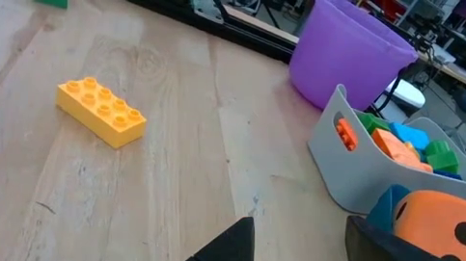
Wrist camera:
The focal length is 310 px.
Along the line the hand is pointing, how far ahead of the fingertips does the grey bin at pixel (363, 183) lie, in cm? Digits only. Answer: 19.3
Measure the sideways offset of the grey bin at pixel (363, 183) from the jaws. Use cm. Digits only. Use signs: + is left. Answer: -8.3
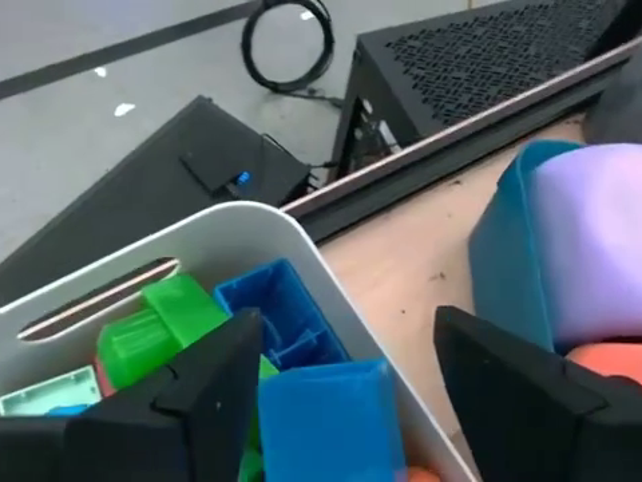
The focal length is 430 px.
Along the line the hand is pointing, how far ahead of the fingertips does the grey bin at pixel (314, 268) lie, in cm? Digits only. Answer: 4.0
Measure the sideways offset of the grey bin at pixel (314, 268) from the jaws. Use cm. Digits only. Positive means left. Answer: 0.7
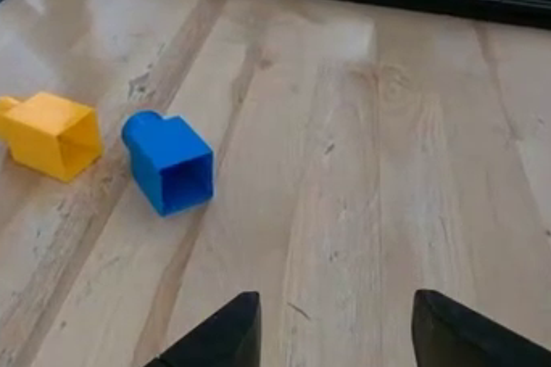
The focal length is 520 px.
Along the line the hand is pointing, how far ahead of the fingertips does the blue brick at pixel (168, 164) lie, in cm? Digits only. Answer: 15.1
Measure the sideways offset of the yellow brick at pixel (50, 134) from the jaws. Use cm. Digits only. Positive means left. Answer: 13.0
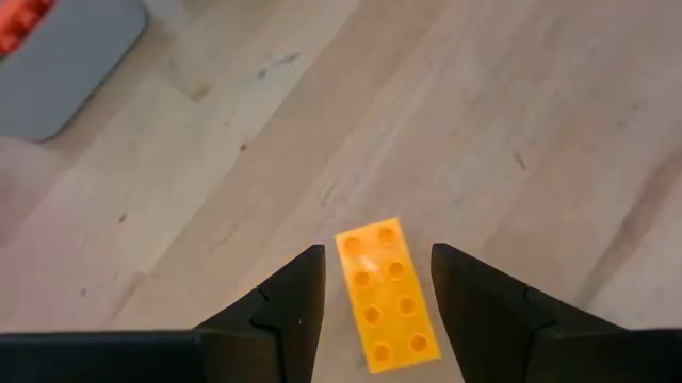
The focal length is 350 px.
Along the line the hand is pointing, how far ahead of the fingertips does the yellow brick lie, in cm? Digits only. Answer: 3.2
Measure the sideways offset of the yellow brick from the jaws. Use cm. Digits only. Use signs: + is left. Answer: -0.9
